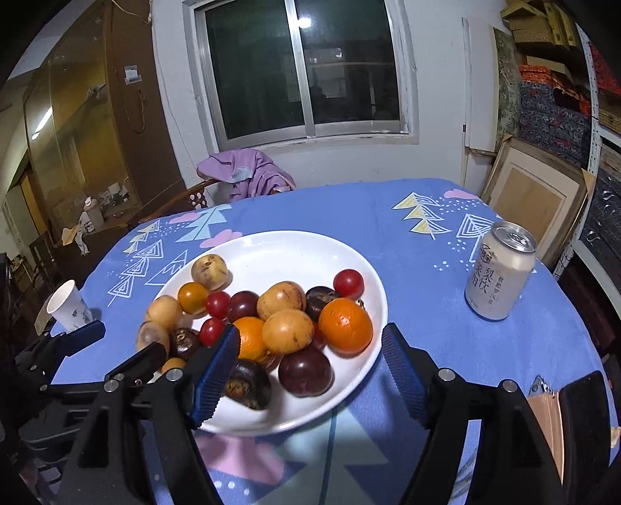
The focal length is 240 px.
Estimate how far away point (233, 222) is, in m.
0.434
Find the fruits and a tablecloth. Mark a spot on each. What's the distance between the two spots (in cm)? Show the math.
Fruits: pixel (287, 330), depth: about 15.7 cm
Tablecloth: pixel (419, 311), depth: about 23.0 cm
Gap in the image plane: about 12.9 cm
Depth gap = 23.0 - 15.7 = 7.3 cm
Distance = sqrt(gap in the image plane^2 + depth gap^2) = sqrt(12.9^2 + 7.3^2) = 14.8 cm
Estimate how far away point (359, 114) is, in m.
1.126
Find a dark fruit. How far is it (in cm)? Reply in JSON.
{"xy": [248, 385], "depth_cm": 14.7}
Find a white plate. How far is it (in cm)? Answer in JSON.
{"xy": [272, 249], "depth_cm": 31.5}
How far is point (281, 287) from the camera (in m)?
0.193
